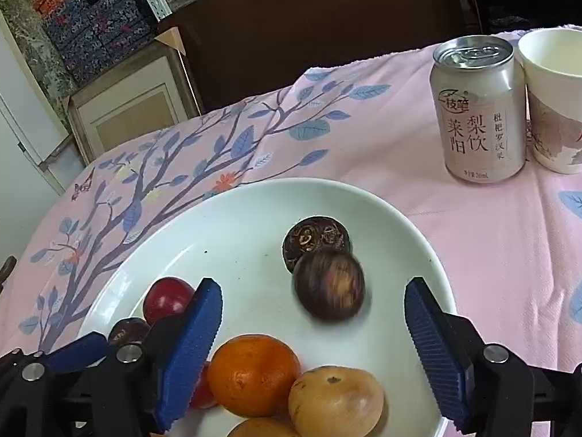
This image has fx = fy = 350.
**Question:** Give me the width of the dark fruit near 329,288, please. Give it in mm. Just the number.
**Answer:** 41

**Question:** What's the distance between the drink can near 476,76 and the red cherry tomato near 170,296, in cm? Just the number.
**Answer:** 23.2

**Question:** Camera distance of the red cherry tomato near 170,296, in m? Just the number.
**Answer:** 0.207

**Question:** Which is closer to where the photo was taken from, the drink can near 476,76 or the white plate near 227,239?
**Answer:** drink can

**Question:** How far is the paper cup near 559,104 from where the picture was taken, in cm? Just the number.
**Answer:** 17.0

